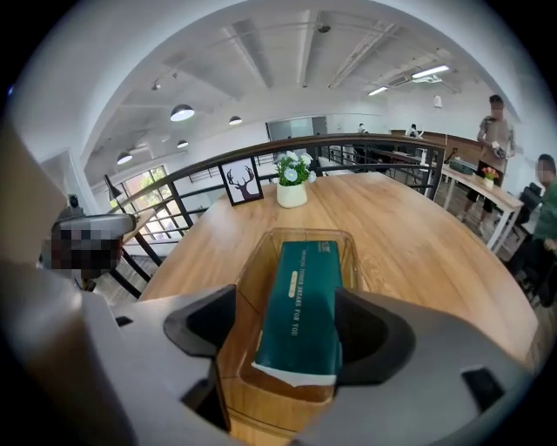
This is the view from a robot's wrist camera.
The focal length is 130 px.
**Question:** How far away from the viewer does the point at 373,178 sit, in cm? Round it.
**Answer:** 61 cm.

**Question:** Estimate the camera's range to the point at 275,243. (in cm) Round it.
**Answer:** 22 cm.

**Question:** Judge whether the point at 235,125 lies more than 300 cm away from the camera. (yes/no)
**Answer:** Yes.

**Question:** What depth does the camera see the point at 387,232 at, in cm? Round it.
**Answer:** 28 cm.

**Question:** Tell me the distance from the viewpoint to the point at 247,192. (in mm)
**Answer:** 566 mm.

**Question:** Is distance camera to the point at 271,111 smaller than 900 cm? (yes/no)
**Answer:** Yes.

